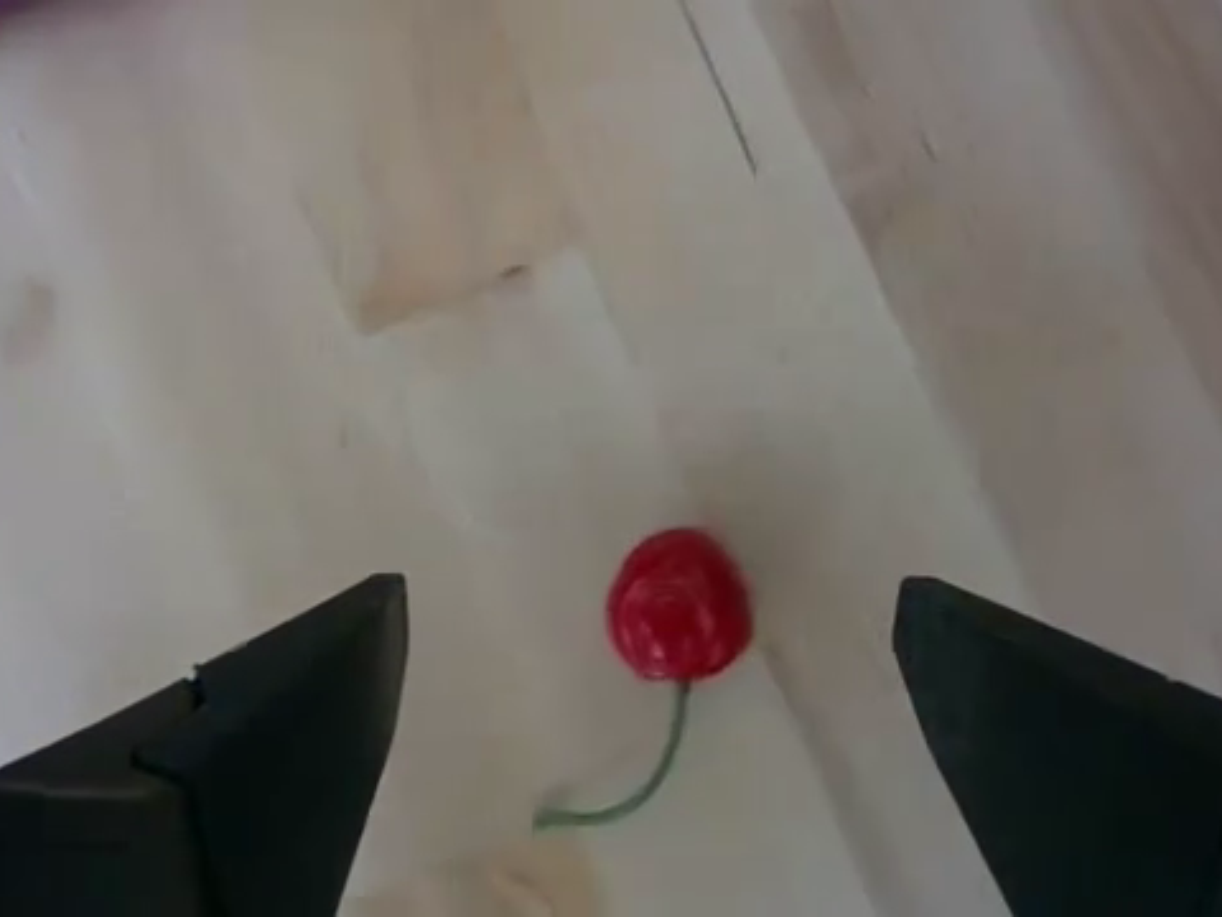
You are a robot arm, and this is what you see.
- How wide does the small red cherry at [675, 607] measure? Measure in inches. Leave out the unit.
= 0.9
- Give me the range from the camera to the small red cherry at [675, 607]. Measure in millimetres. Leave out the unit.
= 131
